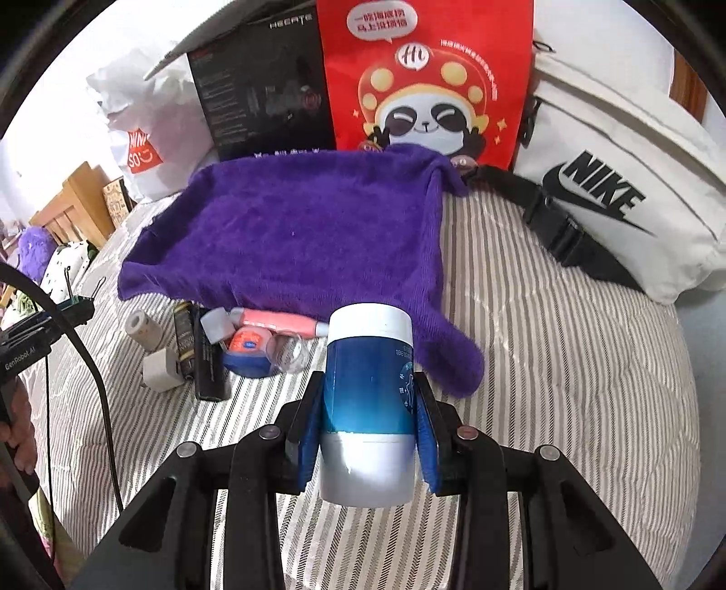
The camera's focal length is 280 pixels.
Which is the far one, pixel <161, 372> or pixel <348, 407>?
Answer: pixel <161, 372>
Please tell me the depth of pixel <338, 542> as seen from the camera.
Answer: 12.1 cm
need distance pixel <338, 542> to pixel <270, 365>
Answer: 12.5 cm
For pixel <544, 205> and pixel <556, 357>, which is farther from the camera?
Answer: pixel <544, 205>
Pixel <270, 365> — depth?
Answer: 18.0 cm
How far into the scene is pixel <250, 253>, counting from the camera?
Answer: 25.4 cm
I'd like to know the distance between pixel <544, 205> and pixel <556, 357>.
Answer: 15.1 cm
